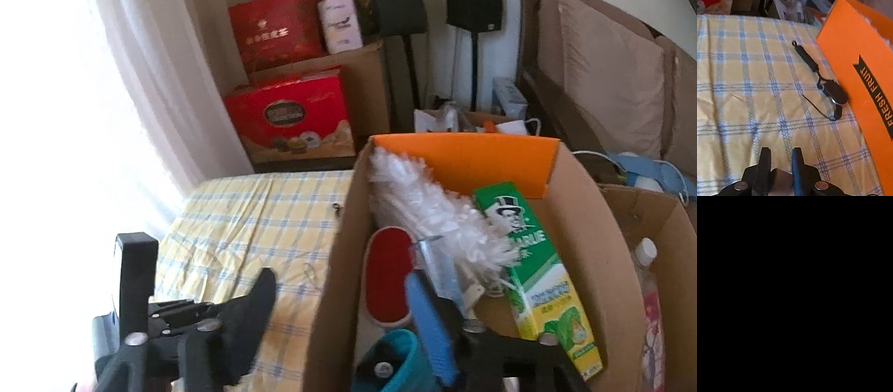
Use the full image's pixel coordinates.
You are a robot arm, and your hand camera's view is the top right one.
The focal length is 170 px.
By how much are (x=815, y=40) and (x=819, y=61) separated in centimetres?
5.2

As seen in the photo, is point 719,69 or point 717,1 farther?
point 717,1

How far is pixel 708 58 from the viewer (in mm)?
165

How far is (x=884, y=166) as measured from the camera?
0.496ft

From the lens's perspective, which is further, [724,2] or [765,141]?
[724,2]

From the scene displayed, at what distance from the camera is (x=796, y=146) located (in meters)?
0.147

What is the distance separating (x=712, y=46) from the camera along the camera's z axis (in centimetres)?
17.8

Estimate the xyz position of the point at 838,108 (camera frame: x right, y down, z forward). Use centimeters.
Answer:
(4.8, 1.1, 18.4)

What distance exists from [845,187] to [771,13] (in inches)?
23.41

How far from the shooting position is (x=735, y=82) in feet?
0.532

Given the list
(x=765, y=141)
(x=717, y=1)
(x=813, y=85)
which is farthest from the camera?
(x=717, y=1)

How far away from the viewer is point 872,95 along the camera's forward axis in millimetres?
168

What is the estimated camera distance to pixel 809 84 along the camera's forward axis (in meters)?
0.199

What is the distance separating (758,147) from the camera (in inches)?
5.19

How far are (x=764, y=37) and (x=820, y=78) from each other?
95 millimetres

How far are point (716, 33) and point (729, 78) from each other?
0.080 meters

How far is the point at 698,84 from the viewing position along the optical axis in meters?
0.143

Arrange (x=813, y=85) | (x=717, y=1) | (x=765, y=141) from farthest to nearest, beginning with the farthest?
(x=717, y=1) > (x=813, y=85) > (x=765, y=141)

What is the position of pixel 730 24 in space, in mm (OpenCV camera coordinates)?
(-88, -106, 214)

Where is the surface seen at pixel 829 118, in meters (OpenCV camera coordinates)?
(0.037, 0.021, 0.180)

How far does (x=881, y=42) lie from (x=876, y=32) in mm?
13

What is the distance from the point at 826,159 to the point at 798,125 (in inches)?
1.67

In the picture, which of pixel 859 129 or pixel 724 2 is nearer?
pixel 859 129
